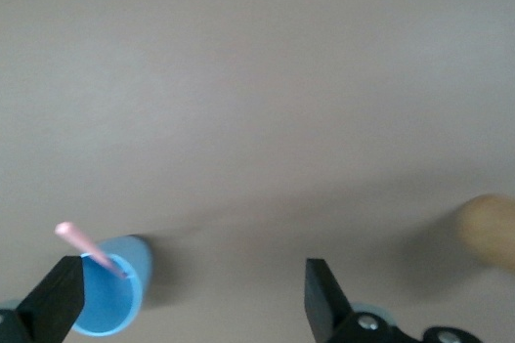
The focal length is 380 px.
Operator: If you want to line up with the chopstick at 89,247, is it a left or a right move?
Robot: left
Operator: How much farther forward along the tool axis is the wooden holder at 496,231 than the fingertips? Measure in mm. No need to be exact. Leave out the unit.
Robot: 209
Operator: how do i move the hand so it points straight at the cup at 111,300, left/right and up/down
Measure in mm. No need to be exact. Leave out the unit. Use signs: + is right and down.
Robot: -104, 146
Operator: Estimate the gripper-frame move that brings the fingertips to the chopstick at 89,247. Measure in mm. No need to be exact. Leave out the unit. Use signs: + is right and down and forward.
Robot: -102, 59, 152
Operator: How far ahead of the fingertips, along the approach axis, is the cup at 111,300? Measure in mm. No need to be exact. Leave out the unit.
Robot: 216
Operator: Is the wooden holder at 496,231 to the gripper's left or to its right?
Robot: right
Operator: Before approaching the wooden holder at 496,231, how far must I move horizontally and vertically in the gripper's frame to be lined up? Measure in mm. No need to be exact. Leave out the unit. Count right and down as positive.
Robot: 292, 69
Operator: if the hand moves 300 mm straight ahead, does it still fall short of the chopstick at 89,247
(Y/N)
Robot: N
